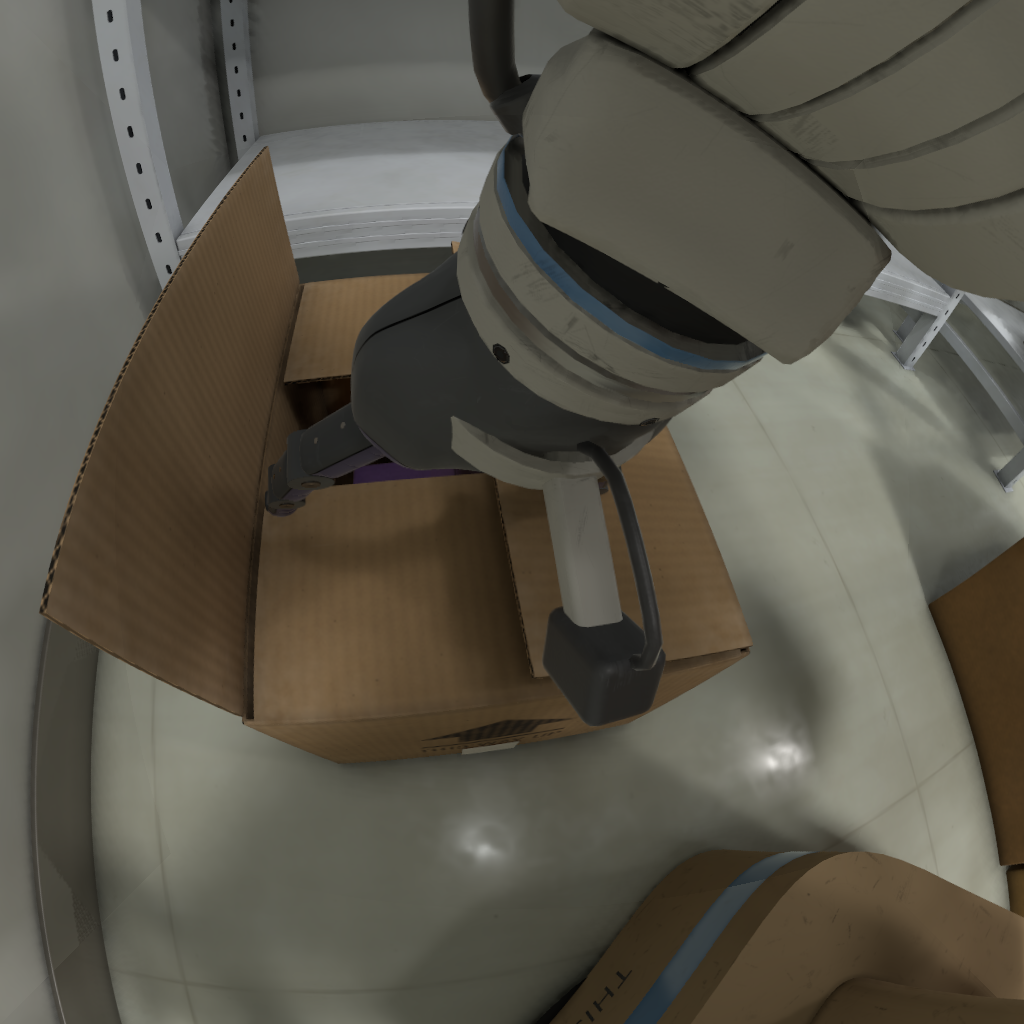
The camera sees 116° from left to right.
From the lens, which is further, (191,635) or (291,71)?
(291,71)

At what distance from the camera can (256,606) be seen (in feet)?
0.802

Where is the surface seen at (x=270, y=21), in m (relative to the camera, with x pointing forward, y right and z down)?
(0.556, -0.462, -0.937)

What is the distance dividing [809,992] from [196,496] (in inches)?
17.32

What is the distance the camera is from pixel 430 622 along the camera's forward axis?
0.827ft

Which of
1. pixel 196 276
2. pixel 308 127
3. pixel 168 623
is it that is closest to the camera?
pixel 168 623

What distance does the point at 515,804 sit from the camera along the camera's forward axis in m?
0.400

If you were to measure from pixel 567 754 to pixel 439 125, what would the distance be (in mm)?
1043

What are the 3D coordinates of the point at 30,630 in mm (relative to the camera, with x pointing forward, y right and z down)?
(308, -447, 110)

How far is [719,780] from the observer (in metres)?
0.423

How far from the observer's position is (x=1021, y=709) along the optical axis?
14.68 inches

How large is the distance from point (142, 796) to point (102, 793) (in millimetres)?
54

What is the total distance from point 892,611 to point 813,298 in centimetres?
70.7

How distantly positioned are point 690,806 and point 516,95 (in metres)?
0.520

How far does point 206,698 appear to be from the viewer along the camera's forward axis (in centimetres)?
17.6

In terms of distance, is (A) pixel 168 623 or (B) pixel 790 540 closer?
(A) pixel 168 623

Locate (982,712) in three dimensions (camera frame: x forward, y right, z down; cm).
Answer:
(43.7, 64.2, 27.4)

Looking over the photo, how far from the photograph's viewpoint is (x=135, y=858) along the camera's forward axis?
0.307 m

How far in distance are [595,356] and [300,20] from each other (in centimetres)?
112.4

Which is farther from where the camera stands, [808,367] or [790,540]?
[808,367]

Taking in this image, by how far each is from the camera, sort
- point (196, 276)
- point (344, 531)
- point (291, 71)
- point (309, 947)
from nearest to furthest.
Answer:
1. point (196, 276)
2. point (344, 531)
3. point (309, 947)
4. point (291, 71)

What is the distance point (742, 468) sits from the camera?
648 mm

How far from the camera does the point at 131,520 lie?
0.144 metres
